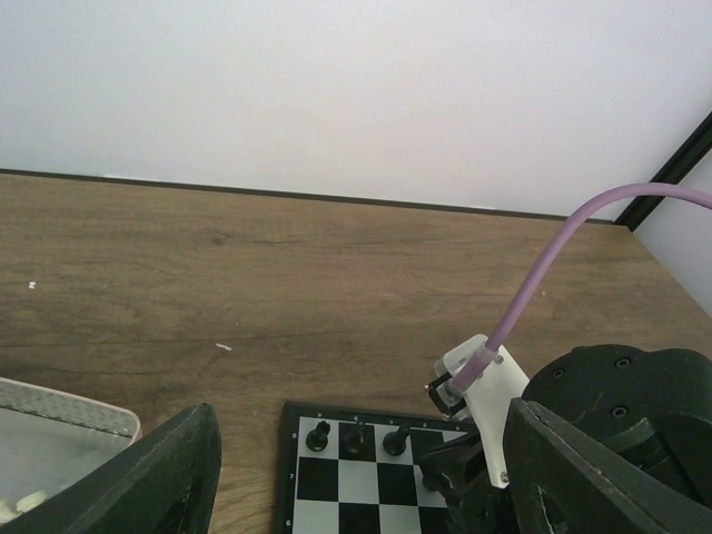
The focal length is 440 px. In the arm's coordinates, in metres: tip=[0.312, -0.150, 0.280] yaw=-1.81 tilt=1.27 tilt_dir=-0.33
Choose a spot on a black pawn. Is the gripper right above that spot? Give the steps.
Black pawn: pixel (317, 438)
Where the gripper would land: below the image
Gap right in the image ~ 0.032 m
Gap up in the image ~ 0.116 m
Image right, in the arm's axes = (cos(yaw), sin(yaw)) = (cos(-1.81), sin(-1.81)) = (-0.237, -0.972)
Image up, in the arm's axes = (-sin(yaw), cos(yaw)) = (0.972, -0.237)
Move = gap right * image right + gap up * image up = 0.032 * (-0.237, -0.972) + 0.116 * (0.972, -0.237) = (0.105, -0.059) m
Goal = tip + move = (0.312, -0.150) + (0.105, -0.059) = (0.417, -0.209) m
Length of the move = sqrt(0.105**2 + (-0.059)**2) = 0.120 m
Lined up (within 0.02 m)? 0.120 >= 0.02, so no
